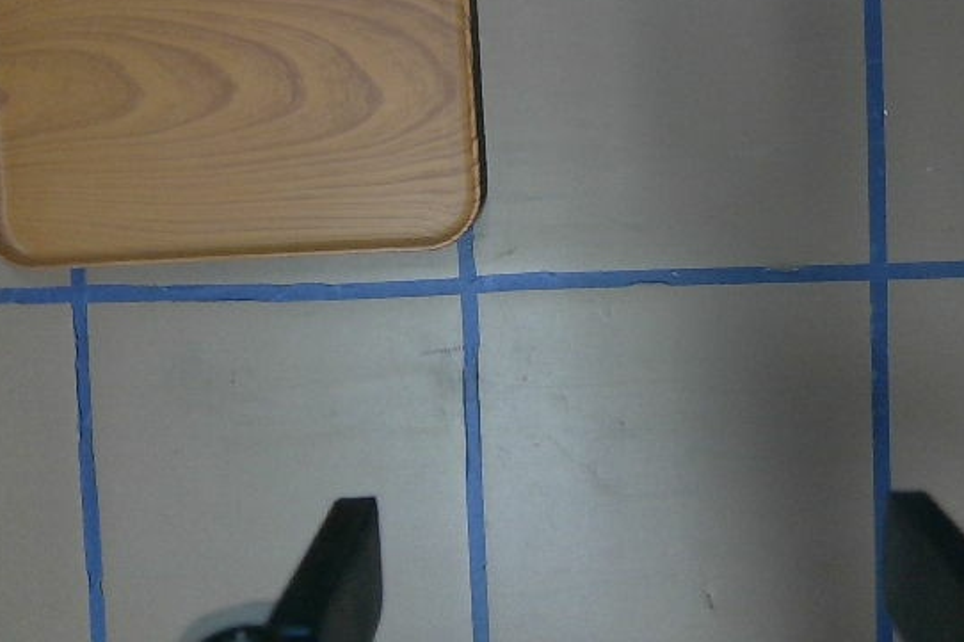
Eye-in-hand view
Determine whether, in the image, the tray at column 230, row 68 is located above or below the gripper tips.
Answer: above
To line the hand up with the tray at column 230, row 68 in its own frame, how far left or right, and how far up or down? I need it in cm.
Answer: left by 21.1 centimeters, up by 11.1 centimeters
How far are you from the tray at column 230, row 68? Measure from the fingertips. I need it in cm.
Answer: about 42.1 centimeters
